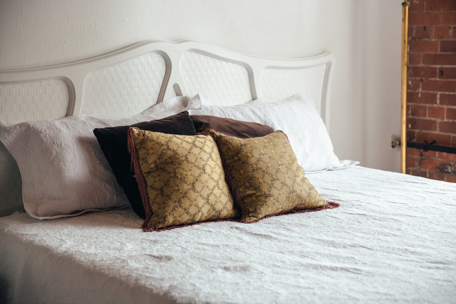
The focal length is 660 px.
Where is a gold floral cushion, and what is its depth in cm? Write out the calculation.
Position in the image: (266, 175)
Edges: (207, 130), (314, 208)
Apparent size = sqrt((314 - 207)^2 + (208 - 130)^2) = 132 px
Physical size: about 44.8 cm
Distance from the camera = focal length * physical size / apparent size = 660 * 44.8 / 132 = 224.0 cm
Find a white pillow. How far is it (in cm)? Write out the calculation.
Position in the image: (290, 123)
Edges: (198, 94), (358, 163)
Apparent size = sqrt((358 - 198)^2 + (163 - 94)^2) = 174 px
Physical size: about 74.9 cm
Distance from the camera = focal length * physical size / apparent size = 660 * 74.9 / 174 = 284.1 cm
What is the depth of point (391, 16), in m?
3.384
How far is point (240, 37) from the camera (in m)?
2.943
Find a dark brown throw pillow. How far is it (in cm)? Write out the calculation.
Position in the image: (123, 157)
Edges: (114, 174), (185, 111)
Apparent size = sqrt((185 - 114)^2 + (174 - 111)^2) = 95 px
Physical size: about 31.9 cm
Distance from the camera = focal length * physical size / apparent size = 660 * 31.9 / 95 = 221.6 cm
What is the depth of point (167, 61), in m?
2.696
